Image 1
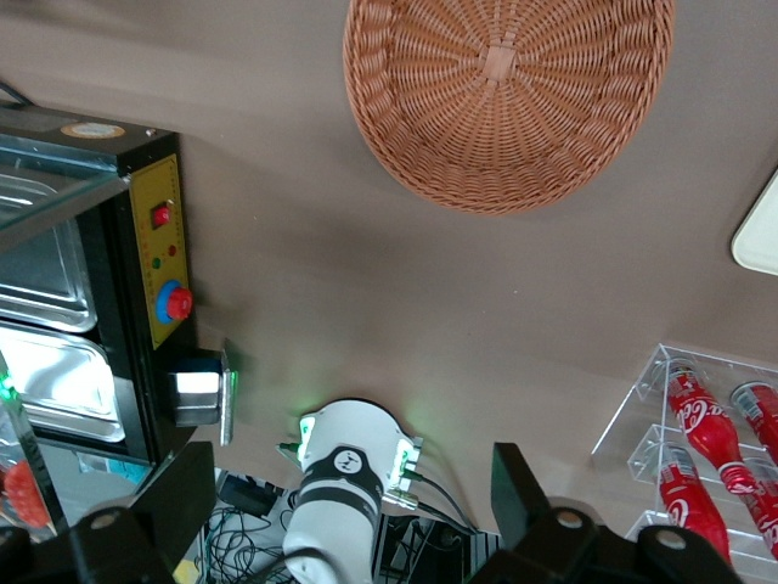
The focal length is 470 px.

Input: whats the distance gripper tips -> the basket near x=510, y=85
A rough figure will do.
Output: 44cm
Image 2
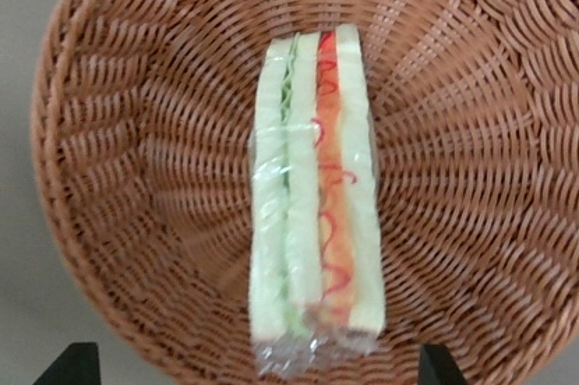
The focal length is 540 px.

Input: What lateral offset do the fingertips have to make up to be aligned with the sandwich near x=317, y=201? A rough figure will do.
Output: right by 2cm
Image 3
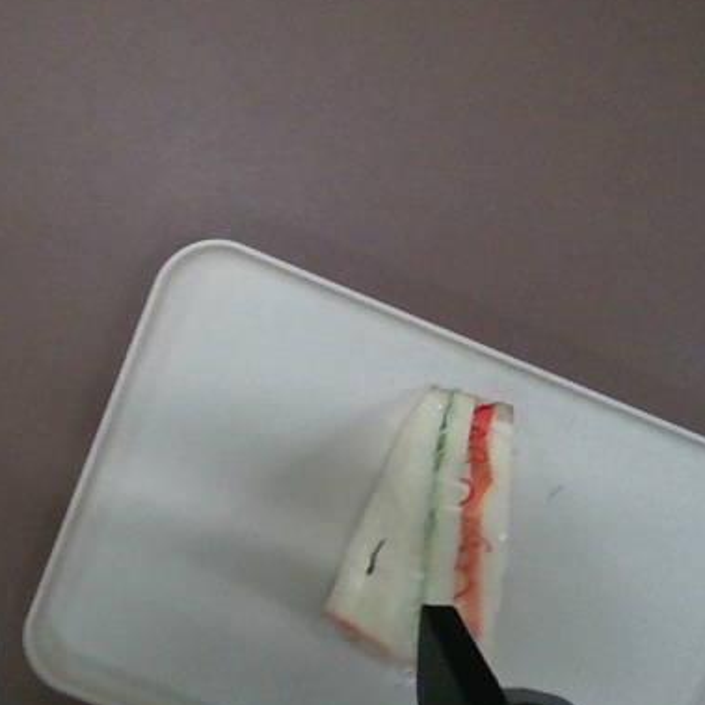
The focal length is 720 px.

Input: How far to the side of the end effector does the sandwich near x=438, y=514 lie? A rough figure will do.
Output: right by 11cm
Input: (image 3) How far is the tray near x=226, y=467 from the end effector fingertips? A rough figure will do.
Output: 22cm
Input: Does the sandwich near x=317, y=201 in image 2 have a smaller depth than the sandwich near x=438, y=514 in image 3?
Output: yes
